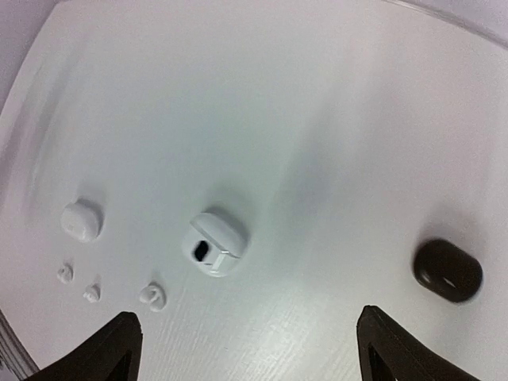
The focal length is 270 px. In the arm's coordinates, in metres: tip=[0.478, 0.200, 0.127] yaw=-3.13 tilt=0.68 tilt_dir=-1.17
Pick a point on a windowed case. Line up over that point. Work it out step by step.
Windowed case: pixel (215, 242)
Where the gripper would land: (294, 277)
Error right in the picture ~ -0.060 m
Error up in the picture ~ 0.031 m
Picture right, in the arm's axes = (cos(yaw), sin(yaw)) = (cos(-3.13), sin(-3.13)) = (-1.000, -0.012)
Picture up, in the arm's axes = (-sin(yaw), cos(yaw)) = (0.012, -1.000)
Move = error right * picture right + error up * picture up = -0.060 * (-1.000, -0.012) + 0.031 * (0.012, -1.000) = (0.060, -0.030) m
New position = tip + move = (0.478, 0.200) + (0.060, -0.030) = (0.538, 0.170) m
Distance to move = sqrt(0.060**2 + (-0.030)**2) = 0.067 m
Lined up before moving (within 0.02 m)? 0.067 >= 0.02, so no
